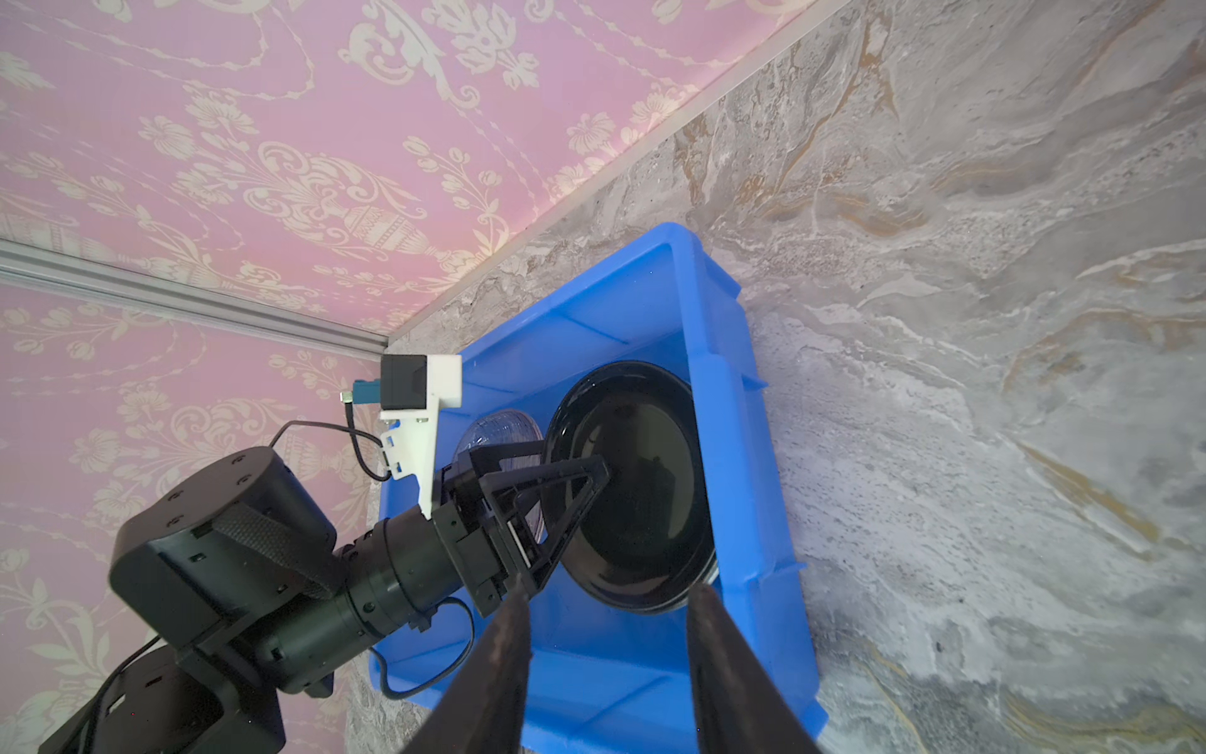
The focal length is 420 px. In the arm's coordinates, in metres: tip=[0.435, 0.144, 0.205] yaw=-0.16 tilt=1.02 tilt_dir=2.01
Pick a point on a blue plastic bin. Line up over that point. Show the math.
Blue plastic bin: at (730, 364)
Going straight down, the gripper lands at: (844, 562)
Offset right in the picture ≈ -0.009 m
Offset up in the picture ≈ 0.082 m
Picture right, in the arm's axes = (cos(yaw), sin(yaw)) = (cos(-0.16), sin(-0.16)) = (0.987, -0.159)
Picture up, in the arm's axes = (-sin(yaw), cos(yaw)) = (0.159, 0.987)
Move = offset right × picture right + offset up × picture up = -0.009 × (0.987, -0.159) + 0.082 × (0.159, 0.987) = (0.004, 0.082) m
Goal = tip + move = (0.435, 0.144) + (0.004, 0.082) = (0.439, 0.226) m
Distance to move = √(0.004² + 0.082²) = 0.082 m
Lined up before the move (within 0.02 m)? 0.082 ≥ 0.02, so no
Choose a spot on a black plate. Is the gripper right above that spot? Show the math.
Black plate: at (641, 495)
Going straight down, the gripper lands at: (844, 562)
Offset right in the picture ≈ -0.114 m
Offset up in the picture ≈ 0.034 m
Picture right, in the arm's axes = (cos(yaw), sin(yaw)) = (cos(-0.16), sin(-0.16)) = (0.987, -0.159)
Picture up, in the arm's axes = (-sin(yaw), cos(yaw)) = (0.159, 0.987)
Move = offset right × picture right + offset up × picture up = -0.114 × (0.987, -0.159) + 0.034 × (0.159, 0.987) = (-0.107, 0.052) m
Goal = tip + move = (0.435, 0.144) + (-0.107, 0.052) = (0.328, 0.196) m
Distance to move = √((-0.107)² + 0.052²) = 0.119 m
Lined up (within 0.02 m)? 0.119 ≥ 0.02, so no
